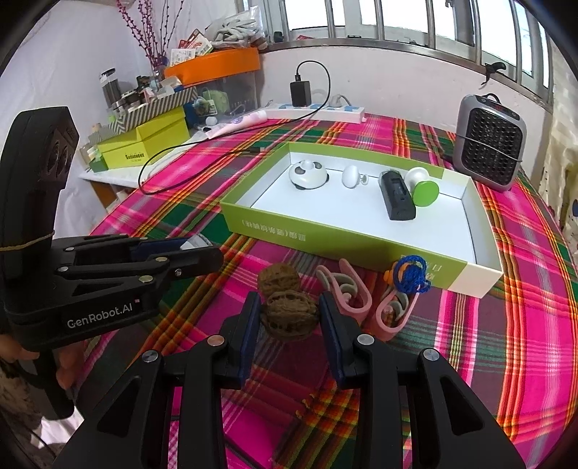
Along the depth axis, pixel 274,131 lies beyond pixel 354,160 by 16 centimeters.
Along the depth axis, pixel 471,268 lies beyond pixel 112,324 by 5 centimeters.
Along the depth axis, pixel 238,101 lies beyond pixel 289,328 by 44 centimeters.
